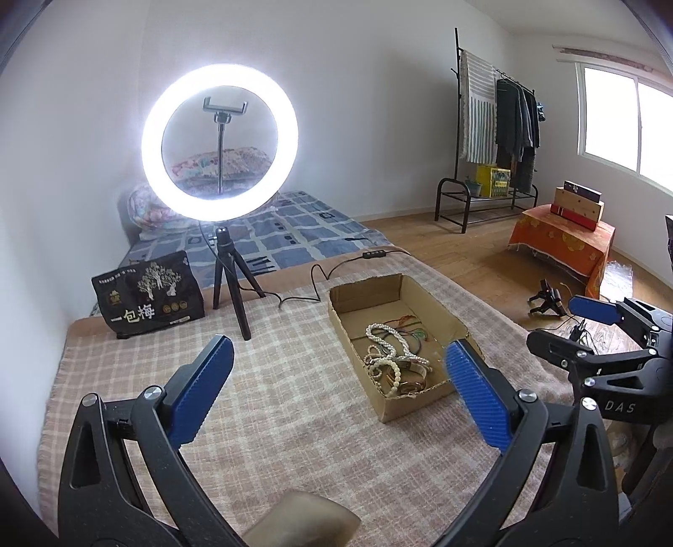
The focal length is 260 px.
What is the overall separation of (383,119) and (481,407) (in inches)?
78.86

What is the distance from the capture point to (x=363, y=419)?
30.0 centimetres

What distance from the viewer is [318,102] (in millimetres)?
1462

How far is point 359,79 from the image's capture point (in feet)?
4.852

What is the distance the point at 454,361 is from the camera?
10.1cm

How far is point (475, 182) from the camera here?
186.2 cm

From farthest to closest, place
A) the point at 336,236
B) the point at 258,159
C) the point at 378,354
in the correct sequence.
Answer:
1. the point at 258,159
2. the point at 336,236
3. the point at 378,354

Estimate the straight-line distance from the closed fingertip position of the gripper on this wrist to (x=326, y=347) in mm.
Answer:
312

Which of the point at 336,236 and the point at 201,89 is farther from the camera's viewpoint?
the point at 336,236

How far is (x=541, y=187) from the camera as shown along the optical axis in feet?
7.103

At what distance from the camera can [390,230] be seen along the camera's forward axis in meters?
1.847

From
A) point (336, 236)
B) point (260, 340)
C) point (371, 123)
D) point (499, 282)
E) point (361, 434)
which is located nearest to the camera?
point (361, 434)

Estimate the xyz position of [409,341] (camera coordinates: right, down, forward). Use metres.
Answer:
(0.124, 0.131, 0.425)

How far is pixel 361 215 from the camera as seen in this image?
1.983 m

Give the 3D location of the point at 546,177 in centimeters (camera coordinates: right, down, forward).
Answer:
(233.6, -98.5, 206.7)

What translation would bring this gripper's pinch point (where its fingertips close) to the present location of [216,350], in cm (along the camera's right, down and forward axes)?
(-5.0, 0.0, -3.5)

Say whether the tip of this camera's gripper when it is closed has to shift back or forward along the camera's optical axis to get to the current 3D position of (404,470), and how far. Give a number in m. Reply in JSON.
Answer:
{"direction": "forward", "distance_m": 0.097}

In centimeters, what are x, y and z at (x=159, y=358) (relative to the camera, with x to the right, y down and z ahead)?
(-32.9, 17.0, 37.3)

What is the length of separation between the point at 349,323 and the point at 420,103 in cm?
202.0

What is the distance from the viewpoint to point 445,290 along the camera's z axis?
0.553 m

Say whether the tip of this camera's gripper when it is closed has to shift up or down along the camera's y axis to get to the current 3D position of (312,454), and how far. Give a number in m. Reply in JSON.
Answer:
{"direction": "down", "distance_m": 0.195}

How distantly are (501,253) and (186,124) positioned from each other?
214.7cm

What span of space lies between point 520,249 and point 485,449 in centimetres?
170.9

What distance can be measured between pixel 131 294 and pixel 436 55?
2.572 m

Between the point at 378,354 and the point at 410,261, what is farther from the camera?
the point at 410,261

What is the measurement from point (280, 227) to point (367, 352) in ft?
2.398

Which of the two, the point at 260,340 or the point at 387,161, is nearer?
the point at 260,340
